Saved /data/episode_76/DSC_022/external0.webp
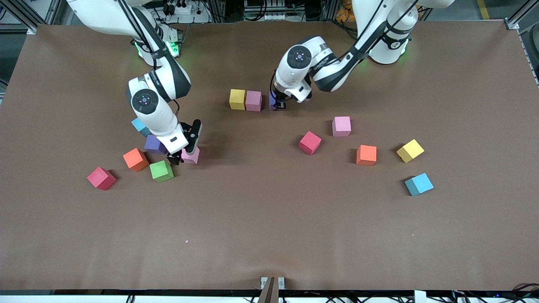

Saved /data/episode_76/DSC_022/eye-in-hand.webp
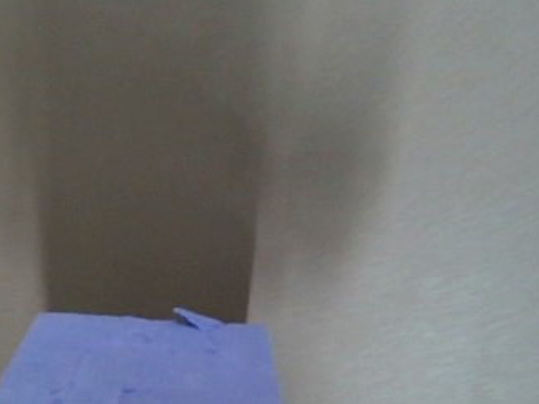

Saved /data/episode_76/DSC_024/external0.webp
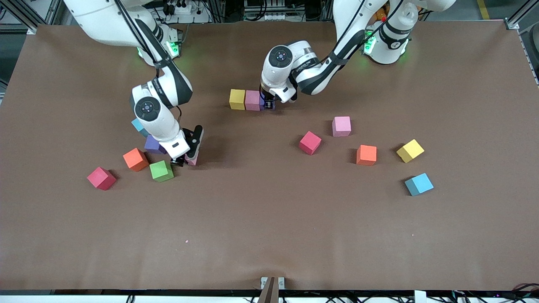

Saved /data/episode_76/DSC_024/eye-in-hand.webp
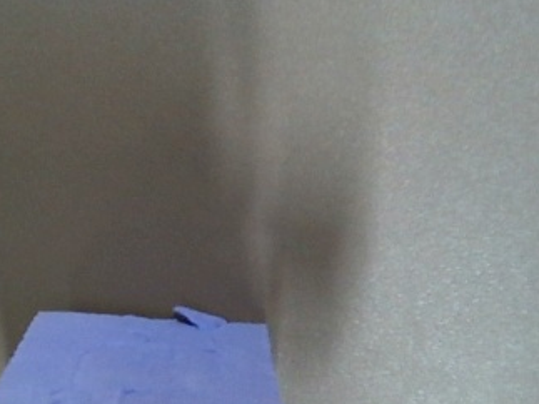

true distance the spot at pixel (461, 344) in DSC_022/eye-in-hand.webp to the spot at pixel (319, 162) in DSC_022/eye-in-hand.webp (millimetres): 69
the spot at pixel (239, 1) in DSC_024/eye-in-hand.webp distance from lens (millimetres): 154
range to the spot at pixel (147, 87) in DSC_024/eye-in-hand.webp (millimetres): 159
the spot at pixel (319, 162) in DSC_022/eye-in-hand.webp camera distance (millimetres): 191
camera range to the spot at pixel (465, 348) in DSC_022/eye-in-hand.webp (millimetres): 198
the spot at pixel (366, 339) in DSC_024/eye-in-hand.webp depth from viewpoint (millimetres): 169
